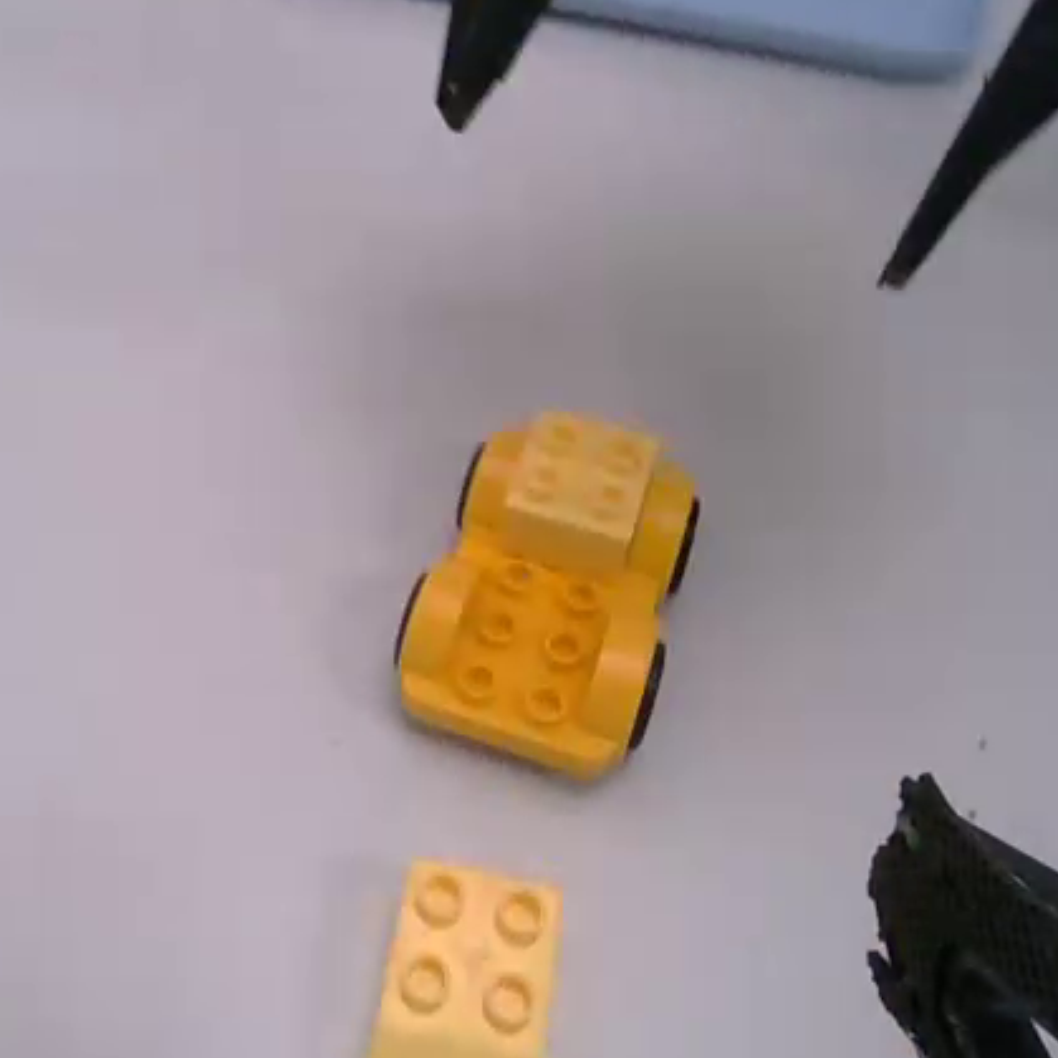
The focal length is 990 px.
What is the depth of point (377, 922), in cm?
21.1
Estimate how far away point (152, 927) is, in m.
0.21
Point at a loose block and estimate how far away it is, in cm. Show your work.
Location: (465, 986)
Edges: (384, 977), (550, 995)
Size in pixels = √((550 − 384)² + (995 − 977)²) = 167 px
Physical size ≈ 3.1 cm
Depth = focal length × physical size / size in pixels = 990 × 3.1 / 167 = 18.4 cm
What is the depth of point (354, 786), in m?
0.23
